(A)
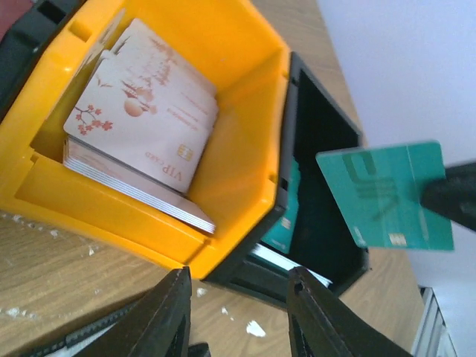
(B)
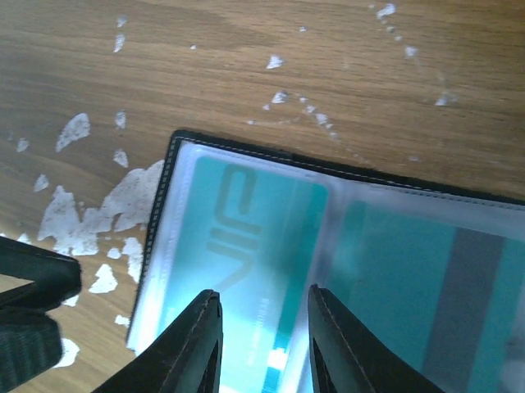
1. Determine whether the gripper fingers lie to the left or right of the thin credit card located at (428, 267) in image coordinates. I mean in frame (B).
left
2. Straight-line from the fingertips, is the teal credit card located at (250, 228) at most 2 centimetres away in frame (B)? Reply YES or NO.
NO
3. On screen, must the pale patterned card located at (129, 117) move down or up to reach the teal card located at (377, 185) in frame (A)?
down
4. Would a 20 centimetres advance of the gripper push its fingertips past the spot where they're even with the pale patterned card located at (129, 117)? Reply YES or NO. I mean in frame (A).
YES
